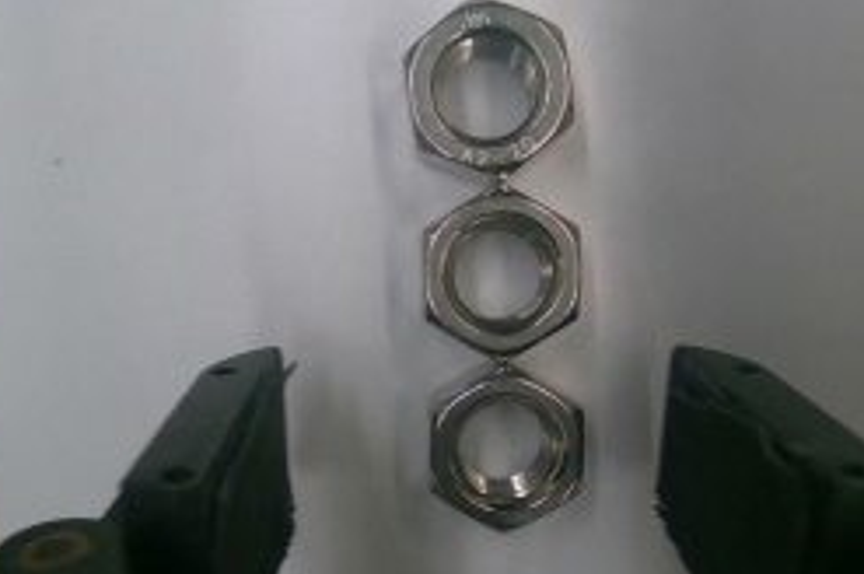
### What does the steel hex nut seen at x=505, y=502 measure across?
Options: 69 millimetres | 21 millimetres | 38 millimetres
21 millimetres

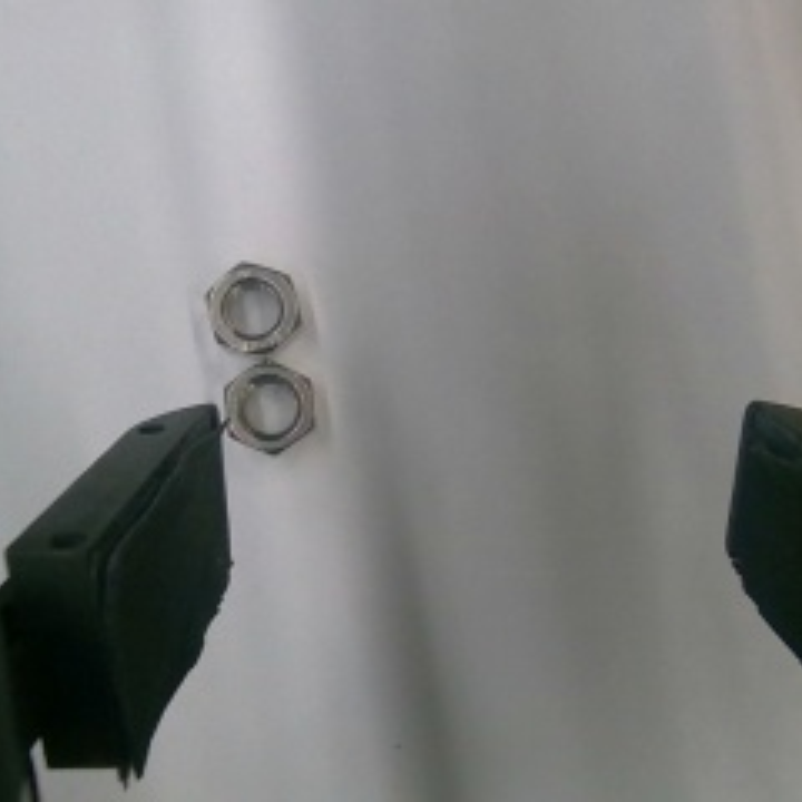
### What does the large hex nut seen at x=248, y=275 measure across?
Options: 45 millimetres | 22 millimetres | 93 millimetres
22 millimetres

